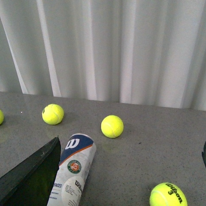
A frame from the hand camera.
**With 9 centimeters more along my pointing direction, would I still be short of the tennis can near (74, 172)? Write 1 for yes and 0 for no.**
1

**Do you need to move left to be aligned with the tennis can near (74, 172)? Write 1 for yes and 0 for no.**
1

